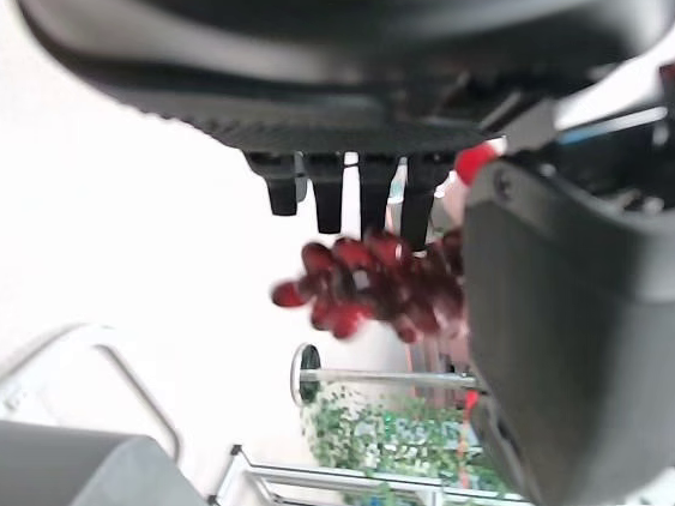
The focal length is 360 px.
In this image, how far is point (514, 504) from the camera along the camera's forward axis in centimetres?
106.2

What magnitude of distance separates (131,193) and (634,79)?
100.8cm

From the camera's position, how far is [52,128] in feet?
2.445

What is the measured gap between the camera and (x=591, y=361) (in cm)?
5.6

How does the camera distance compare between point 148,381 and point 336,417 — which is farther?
point 336,417

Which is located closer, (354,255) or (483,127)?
(483,127)

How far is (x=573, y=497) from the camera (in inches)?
2.84

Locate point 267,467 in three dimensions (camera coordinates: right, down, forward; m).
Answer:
(-0.228, 0.704, 1.194)

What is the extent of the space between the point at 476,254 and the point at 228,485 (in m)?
1.280

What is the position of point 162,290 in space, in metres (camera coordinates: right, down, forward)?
(-0.452, 0.098, 0.965)

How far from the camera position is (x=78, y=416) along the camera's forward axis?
2.411 feet

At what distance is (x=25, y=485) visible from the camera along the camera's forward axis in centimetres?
35.4

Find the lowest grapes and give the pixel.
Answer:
[366,287]

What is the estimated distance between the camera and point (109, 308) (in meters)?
0.825

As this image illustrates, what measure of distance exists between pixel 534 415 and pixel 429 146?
57 mm

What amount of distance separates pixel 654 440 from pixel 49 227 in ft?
2.959

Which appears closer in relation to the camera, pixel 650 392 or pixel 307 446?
pixel 650 392

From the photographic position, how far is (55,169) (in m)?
0.744
